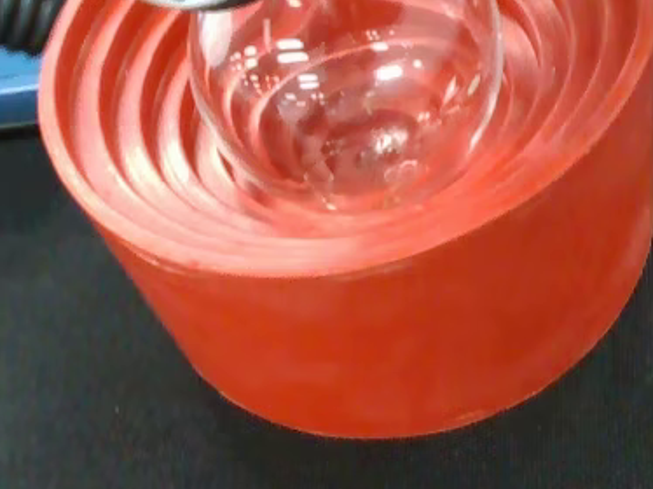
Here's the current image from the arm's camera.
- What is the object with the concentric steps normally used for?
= Holding round-bottomed glassware upright
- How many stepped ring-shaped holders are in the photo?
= Just one
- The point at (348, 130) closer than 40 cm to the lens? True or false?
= true
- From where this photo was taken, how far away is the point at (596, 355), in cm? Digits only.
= 17.1
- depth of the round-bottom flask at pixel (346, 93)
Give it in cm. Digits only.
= 15.8
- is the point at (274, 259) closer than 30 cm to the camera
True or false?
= true
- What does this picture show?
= A clear, rounded glass vessel sits in a red stepped holder on a dark surface, with something shiny and a black ribbed part at the top edge and a bit of blue at the left.
